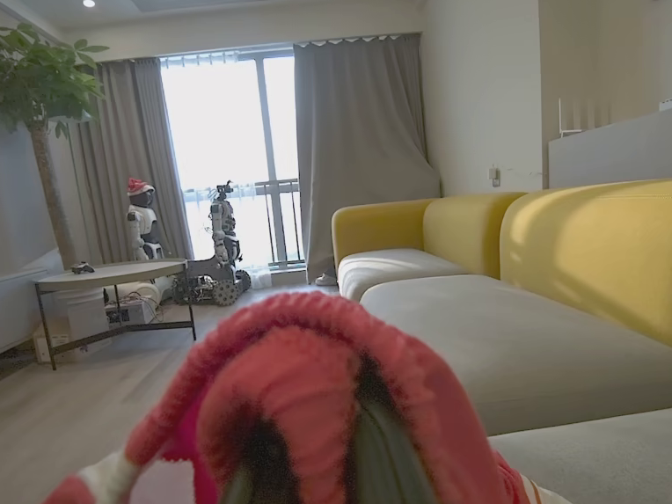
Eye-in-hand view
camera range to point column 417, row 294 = 59.1 in
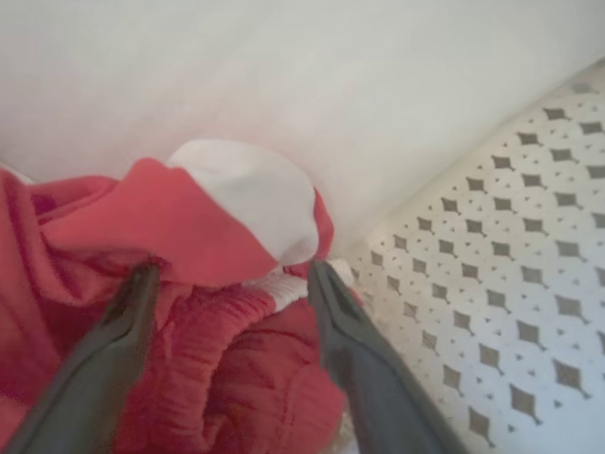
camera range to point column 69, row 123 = 4.7 in
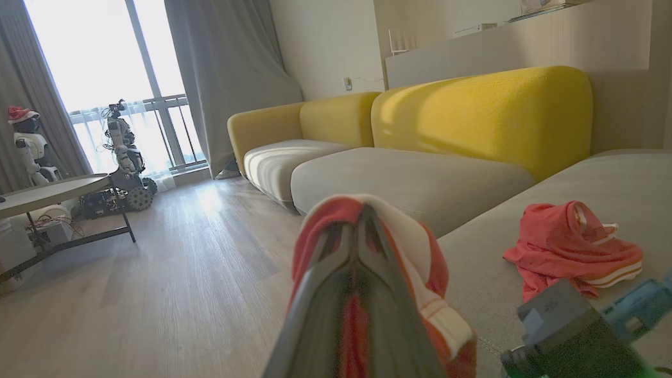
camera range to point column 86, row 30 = 118.6 in
